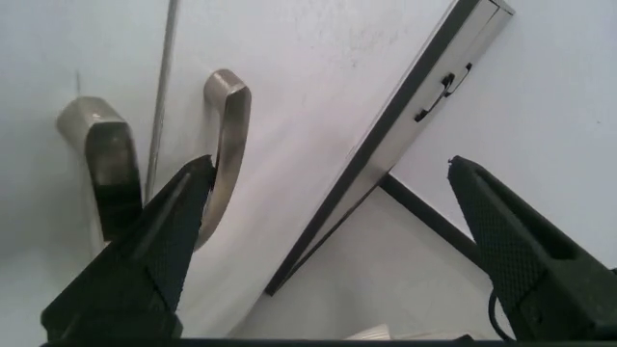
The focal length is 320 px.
Depth reading at the point at (525, 157)?
85.7 cm
Range to the point at (518, 144)?
85.7 cm
What is the distance between the camera and the point at (507, 137)?
85.6 cm
Estimate how far the point at (507, 137) lies from the point at (518, 144) in the physical scene.
3.6 cm
